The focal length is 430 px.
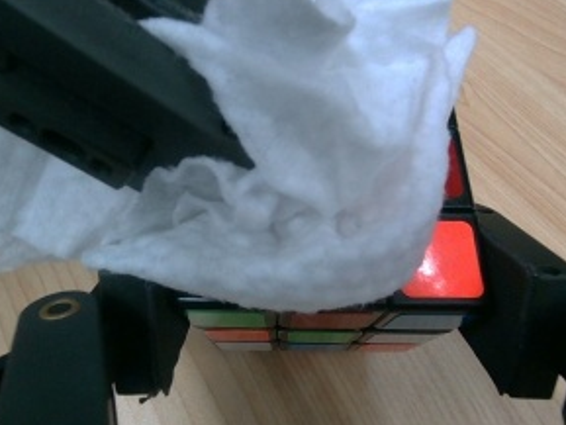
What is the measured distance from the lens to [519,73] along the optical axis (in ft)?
0.712

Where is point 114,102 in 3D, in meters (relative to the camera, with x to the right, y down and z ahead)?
(-0.020, -0.013, 0.049)

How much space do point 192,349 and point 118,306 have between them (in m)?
0.086

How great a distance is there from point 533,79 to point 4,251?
0.780 feet

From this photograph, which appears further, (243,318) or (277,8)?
(243,318)

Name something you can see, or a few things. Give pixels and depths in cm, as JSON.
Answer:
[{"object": "colour cube", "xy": [449, 259], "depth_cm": 6.9}, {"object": "wipe", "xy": [302, 171], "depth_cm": 5.3}]

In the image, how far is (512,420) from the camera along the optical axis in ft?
0.449

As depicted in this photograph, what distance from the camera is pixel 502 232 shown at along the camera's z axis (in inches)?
2.90

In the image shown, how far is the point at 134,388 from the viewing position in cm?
6.8

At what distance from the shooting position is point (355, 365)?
0.143 metres

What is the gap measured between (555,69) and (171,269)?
23.7 centimetres

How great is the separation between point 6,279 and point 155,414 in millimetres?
75

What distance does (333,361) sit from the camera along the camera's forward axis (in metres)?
0.143

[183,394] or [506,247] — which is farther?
[183,394]

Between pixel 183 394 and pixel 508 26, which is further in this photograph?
pixel 508 26

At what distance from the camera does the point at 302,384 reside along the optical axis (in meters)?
0.139

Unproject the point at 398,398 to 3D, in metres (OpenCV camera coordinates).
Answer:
(0.037, 0.060, 0.138)

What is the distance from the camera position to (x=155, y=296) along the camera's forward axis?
65 mm
